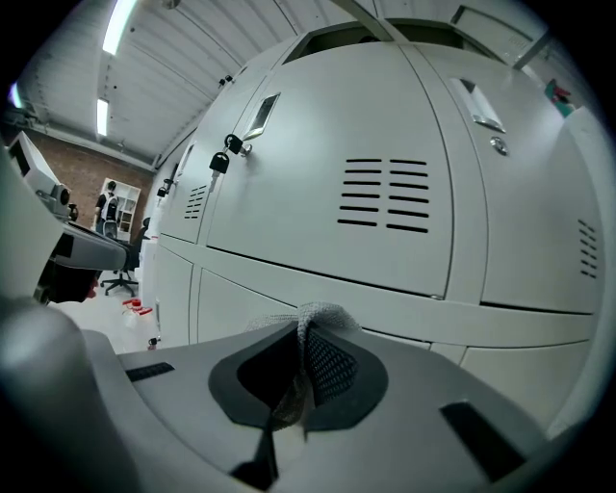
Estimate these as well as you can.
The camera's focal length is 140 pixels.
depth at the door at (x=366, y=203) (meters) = 0.104
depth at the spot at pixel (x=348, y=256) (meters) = 0.105
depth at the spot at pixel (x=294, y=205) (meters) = 0.130
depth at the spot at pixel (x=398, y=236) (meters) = 0.092
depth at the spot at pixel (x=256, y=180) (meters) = 0.157
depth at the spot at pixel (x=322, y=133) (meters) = 0.129
